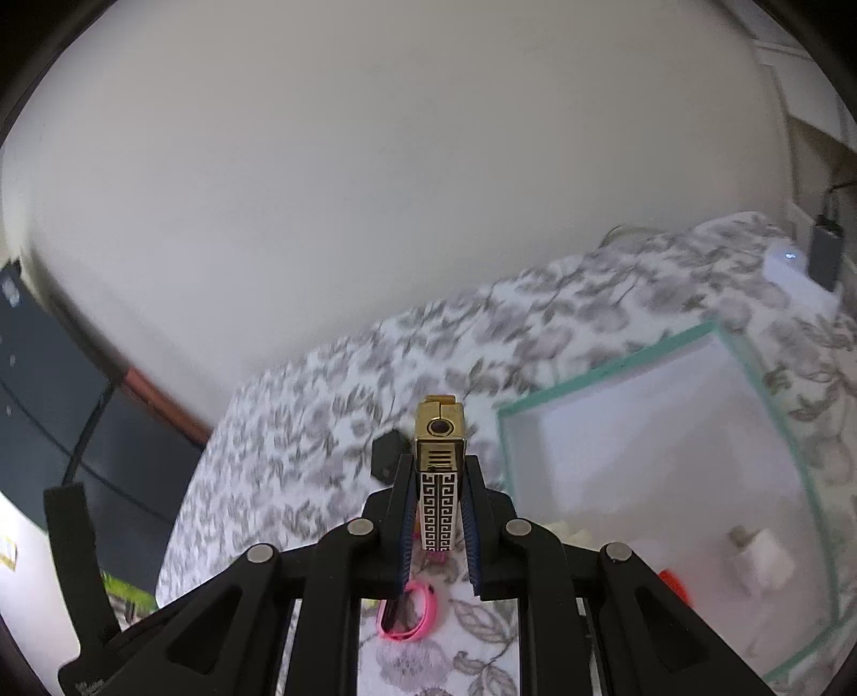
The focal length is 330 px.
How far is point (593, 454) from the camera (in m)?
0.25
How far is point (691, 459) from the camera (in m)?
0.19
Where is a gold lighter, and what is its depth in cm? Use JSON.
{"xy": [438, 433], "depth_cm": 10.4}
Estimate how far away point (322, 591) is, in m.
0.06
